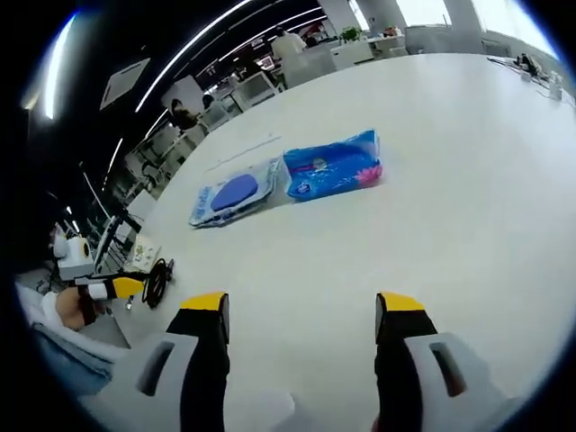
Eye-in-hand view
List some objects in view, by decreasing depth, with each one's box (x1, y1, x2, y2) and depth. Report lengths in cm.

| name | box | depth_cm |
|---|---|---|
| office chair | [141, 161, 169, 192] | 383.7 |
| office chair | [200, 101, 232, 132] | 265.3 |
| office chair | [235, 72, 279, 106] | 218.1 |
| blue tissue pack | [189, 158, 280, 228] | 31.1 |
| blue tissue pack | [283, 130, 382, 202] | 23.6 |

